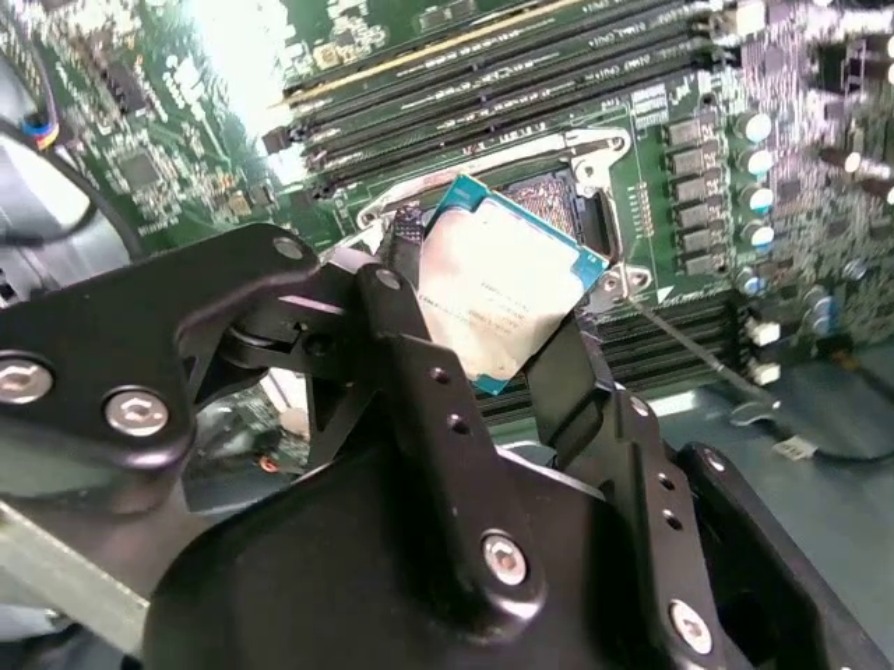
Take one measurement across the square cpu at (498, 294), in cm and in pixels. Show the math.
True size ≈ 4.2 cm
Endpoints: (422, 245), (555, 331)
Apparent size = √((555 - 422)² + (331 - 245)²) = 158 px
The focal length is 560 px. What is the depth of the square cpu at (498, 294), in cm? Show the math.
Depth = focal length · true size / apparent size = 560 · 4.2 / 158 = 14.9 cm
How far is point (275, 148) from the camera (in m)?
0.181
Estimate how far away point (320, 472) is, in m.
0.071
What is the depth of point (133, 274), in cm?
7.8
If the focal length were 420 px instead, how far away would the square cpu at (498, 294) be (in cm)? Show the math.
Depth = focal length · true size / apparent size = 420 · 4.2 / 158 = 11.2 cm
